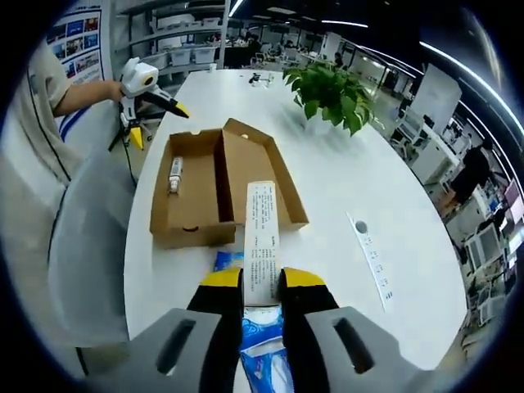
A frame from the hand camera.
- If a hand at the photo's centre retreats from the power strip located at (372, 258), does it go left or right?
- Left
- In a copy of this image mirrored top-to-bottom, is the power strip located at (372, 258) to the left or right of the blue pack located at (260, 327)?
- Right
- At a constant speed, which of the power strip located at (372, 258) or the blue pack located at (260, 327) would the camera reach sooner if heading straight for it?
- The blue pack
